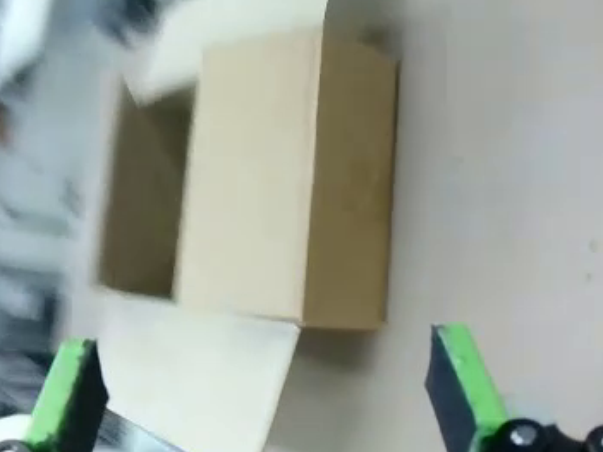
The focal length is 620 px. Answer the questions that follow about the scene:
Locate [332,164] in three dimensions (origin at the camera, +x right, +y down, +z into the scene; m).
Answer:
(0.025, -0.050, 0.504)

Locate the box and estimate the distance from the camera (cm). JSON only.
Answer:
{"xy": [263, 176], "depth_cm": 50.7}

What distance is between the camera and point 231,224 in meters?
0.516

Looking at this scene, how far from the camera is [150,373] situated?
61.7cm

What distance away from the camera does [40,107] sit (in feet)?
14.152

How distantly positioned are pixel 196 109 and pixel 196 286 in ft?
0.527

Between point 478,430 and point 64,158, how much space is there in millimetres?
3941

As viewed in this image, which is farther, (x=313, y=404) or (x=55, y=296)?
(x=55, y=296)

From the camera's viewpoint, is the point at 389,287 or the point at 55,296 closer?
the point at 389,287

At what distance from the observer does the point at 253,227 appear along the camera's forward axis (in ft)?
1.658

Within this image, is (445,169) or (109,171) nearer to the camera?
(445,169)

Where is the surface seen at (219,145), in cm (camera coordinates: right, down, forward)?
(-7.2, -7.0, 53.4)

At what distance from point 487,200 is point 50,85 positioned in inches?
171.20

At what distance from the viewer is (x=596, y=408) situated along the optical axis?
38.7cm

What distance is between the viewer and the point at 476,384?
0.382ft

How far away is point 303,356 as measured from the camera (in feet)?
2.031

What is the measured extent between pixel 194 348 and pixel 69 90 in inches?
146.50

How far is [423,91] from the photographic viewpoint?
1.798 feet
